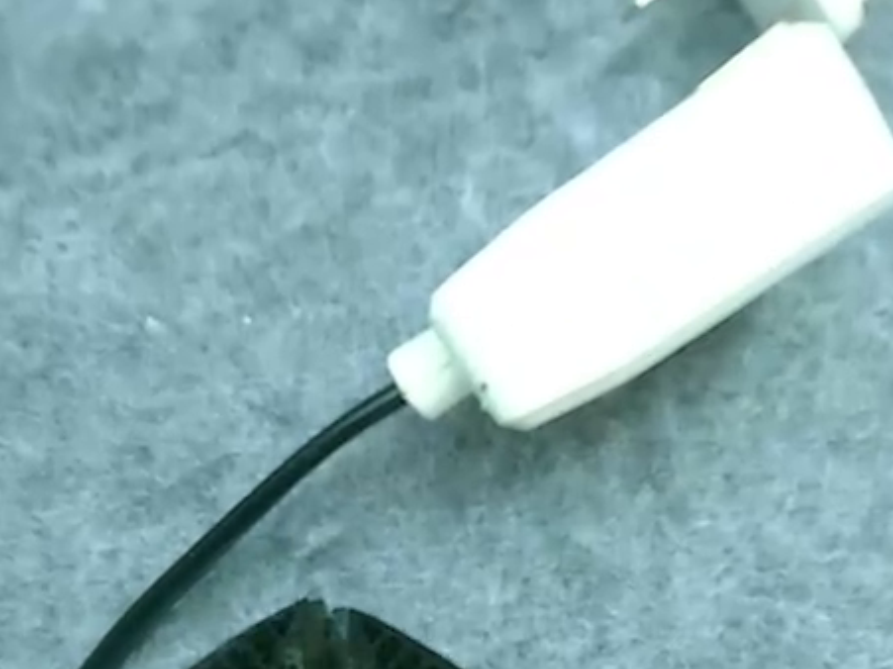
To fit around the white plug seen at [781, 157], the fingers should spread 2.1 cm.
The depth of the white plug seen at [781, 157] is 9.2 cm.
